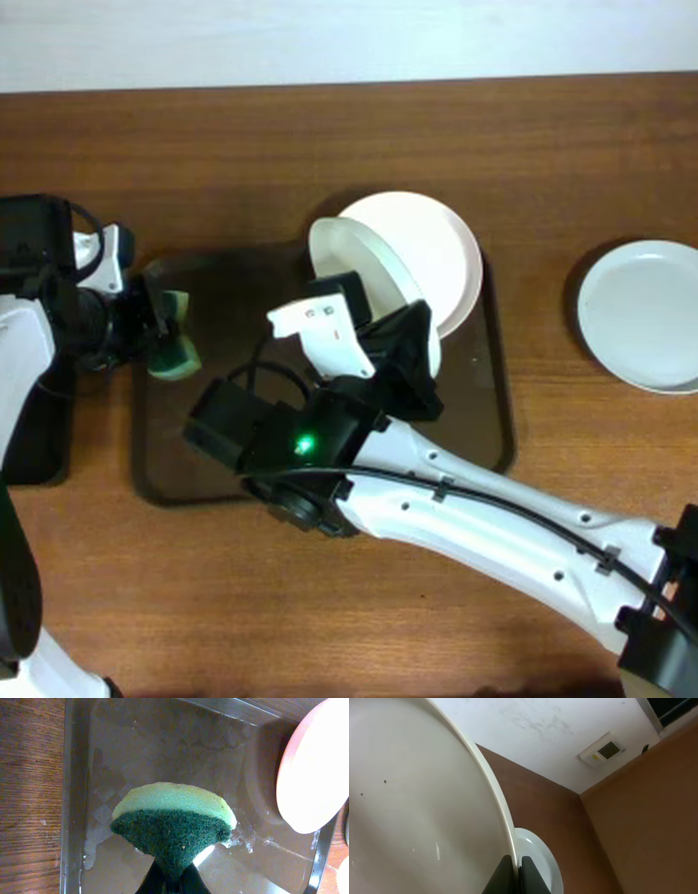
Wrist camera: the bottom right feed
Query: Figure out whether the surface at (394,794) or the surface at (648,872) is nearer the camera.
A. the surface at (394,794)
B. the surface at (648,872)
Result: A.
Query: Figure out whether the white plate at (389,800) or the surface at (696,779) is nearer the camera.
A. the surface at (696,779)
B. the white plate at (389,800)
Result: B.
Query: Figure out whether the surface at (579,871) or the surface at (695,747) is nearer the camera.
A. the surface at (695,747)
B. the surface at (579,871)
Result: B.
Query: Figure out whether the surface at (402,846) or the surface at (669,804) is nearer the camera.
A. the surface at (402,846)
B. the surface at (669,804)
Result: A.
Query: What distance is there between the white plate at (389,800) and the surface at (648,872)?
A. 242.5 cm
B. 80.6 cm
C. 139.8 cm
D. 46.5 cm
Result: B.
Query: I want to know how far the surface at (579,871) is from the surface at (695,747).
A. 25.2 cm
B. 55.3 cm
Result: B.
Query: How much is the distance from the surface at (696,779) to the surface at (402,846)?
A. 19.3 cm
B. 84.2 cm
C. 40.3 cm
D. 175.9 cm
Result: B.
